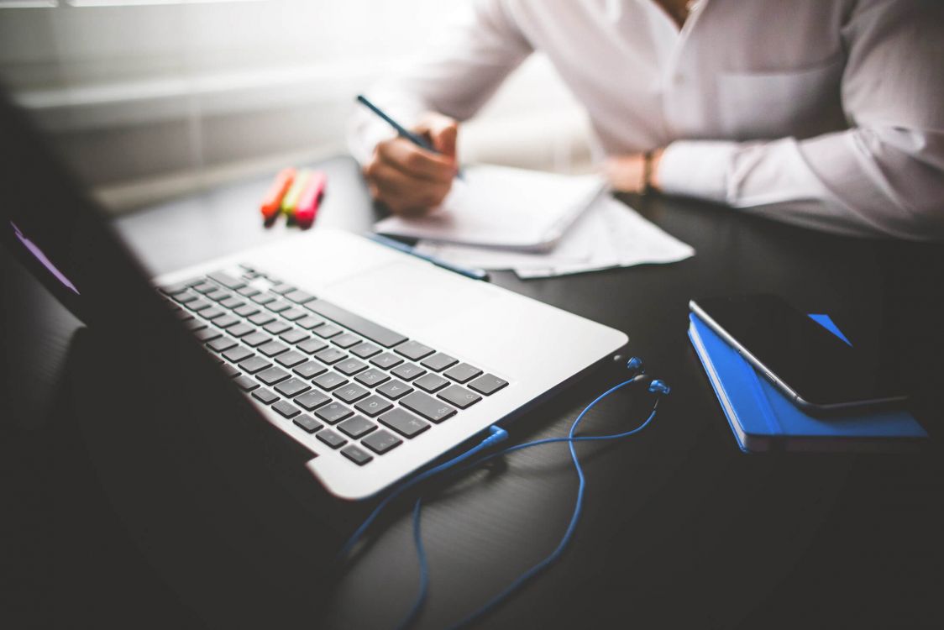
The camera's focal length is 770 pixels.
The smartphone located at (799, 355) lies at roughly 383 millimetres from the camera.
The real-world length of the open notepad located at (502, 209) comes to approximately 194 millimetres.
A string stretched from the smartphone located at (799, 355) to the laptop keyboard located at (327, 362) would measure 241 millimetres.
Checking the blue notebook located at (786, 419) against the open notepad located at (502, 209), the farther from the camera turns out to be the open notepad.
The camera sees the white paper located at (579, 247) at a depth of 578 millimetres.
